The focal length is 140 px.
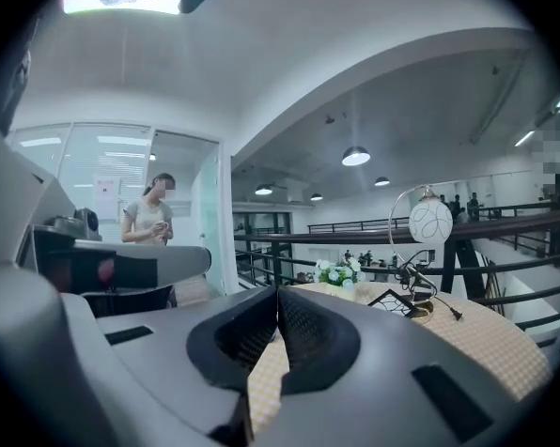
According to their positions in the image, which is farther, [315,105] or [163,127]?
[163,127]

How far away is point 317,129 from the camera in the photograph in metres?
2.621

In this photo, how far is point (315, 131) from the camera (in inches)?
106.97

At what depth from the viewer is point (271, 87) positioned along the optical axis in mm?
1255

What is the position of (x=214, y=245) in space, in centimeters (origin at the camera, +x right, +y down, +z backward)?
(-92.3, 31.6, -189.7)

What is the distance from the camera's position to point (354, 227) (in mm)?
5385

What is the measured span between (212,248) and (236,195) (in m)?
3.112

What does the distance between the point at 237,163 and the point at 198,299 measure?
7.385 feet

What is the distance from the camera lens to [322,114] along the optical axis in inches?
86.16

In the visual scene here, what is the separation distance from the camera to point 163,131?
124.7 cm

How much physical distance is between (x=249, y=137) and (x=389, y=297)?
1925 mm

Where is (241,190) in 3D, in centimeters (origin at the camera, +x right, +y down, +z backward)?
(-133.5, -116.8, -480.3)

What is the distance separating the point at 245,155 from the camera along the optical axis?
1882 mm

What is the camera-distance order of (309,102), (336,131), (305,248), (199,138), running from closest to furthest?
1. (309,102)
2. (199,138)
3. (336,131)
4. (305,248)

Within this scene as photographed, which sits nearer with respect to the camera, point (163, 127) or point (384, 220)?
point (163, 127)

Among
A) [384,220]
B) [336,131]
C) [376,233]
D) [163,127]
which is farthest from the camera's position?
[384,220]

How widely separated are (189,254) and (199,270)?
1.8cm

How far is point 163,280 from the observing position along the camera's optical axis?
0.273 ft

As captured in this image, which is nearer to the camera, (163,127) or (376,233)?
(376,233)

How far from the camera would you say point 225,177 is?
5.856 feet

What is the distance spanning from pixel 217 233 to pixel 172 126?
59.90 inches

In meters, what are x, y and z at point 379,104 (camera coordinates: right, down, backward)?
(1.836, -2.179, -1.816)

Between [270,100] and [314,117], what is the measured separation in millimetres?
1442
